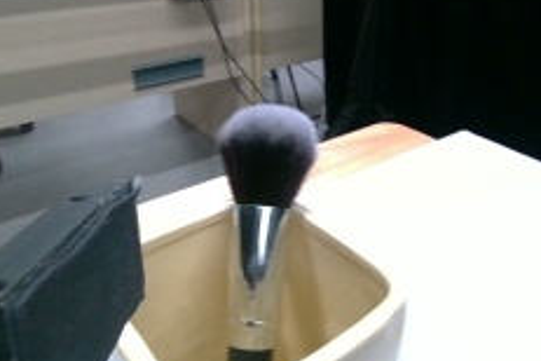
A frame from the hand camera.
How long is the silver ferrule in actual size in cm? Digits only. 5.1
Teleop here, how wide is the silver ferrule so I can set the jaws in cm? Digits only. 1.8
